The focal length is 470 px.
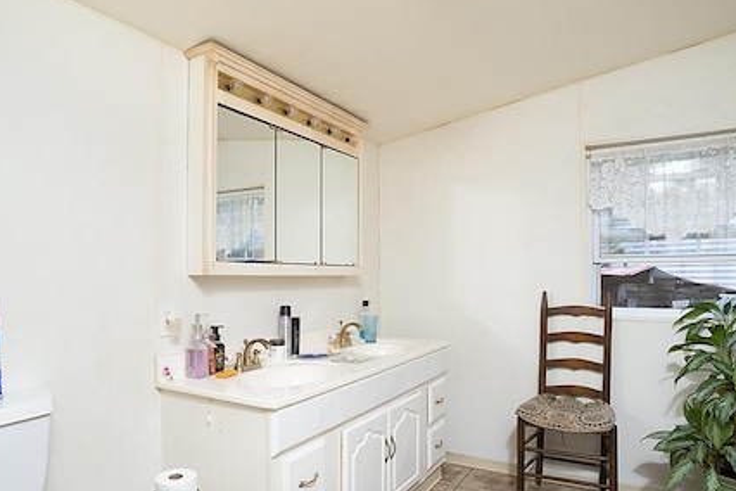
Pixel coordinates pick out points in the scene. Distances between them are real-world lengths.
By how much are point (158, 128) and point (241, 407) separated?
3.56 ft

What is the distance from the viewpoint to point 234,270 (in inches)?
74.9

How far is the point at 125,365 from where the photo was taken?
1604 millimetres

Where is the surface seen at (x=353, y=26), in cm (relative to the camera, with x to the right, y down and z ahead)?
(-6, -87, 194)

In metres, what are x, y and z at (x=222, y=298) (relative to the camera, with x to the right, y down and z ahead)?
(-0.64, 0.23, 2.00)

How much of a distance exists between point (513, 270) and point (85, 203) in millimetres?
2241

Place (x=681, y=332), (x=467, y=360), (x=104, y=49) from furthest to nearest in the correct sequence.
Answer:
(x=467, y=360), (x=681, y=332), (x=104, y=49)

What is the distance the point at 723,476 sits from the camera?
6.84ft

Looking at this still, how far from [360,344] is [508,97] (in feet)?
5.52

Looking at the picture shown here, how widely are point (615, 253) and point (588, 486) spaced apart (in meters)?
1.26

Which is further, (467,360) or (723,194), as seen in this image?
(467,360)

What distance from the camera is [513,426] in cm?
276

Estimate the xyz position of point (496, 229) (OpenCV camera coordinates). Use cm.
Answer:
(78, -9, 289)

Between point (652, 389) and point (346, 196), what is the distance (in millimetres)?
1972

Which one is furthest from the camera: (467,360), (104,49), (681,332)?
(467,360)

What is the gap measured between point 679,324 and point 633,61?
4.61 feet

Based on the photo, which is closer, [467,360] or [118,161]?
[118,161]

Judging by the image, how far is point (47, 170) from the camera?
1.44 m

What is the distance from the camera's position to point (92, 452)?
1.49 m

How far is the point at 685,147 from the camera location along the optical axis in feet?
8.40

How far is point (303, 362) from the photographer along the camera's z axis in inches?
81.7

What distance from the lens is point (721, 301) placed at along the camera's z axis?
8.03 ft

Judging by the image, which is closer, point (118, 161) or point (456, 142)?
point (118, 161)
